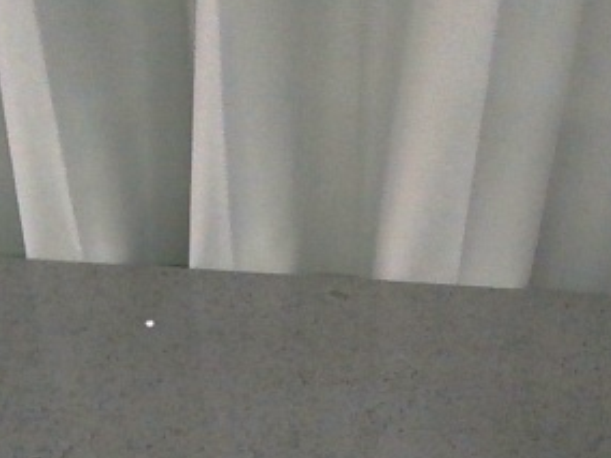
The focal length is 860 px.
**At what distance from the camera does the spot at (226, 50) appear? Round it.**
around 60 cm

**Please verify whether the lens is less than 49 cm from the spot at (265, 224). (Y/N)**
N

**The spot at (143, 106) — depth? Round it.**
around 68 cm

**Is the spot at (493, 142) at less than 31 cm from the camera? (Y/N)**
N

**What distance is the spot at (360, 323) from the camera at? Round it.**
around 63 cm

